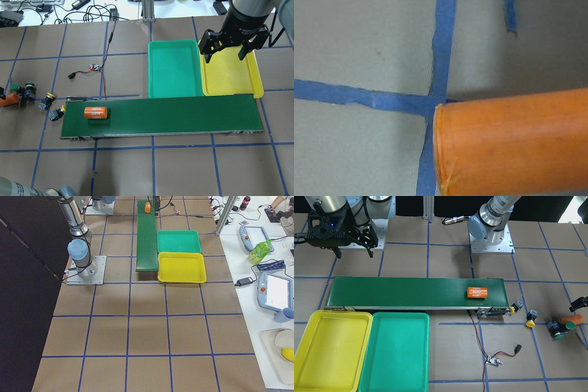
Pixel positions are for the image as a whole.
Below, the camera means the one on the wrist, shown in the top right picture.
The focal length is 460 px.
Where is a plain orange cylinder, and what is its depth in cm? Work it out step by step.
Position in the image: (530, 143)
Endpoints: (525, 94), (534, 193)
Span in the image = √((534 - 525)² + (193 - 94)²) = 99 px
Physical span ≈ 4.4 cm
Depth = focal length · physical span / span in the image = 460 · 4.4 / 99 = 20.4 cm
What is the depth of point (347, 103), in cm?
23.6
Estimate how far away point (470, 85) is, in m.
0.234
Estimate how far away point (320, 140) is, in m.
0.238
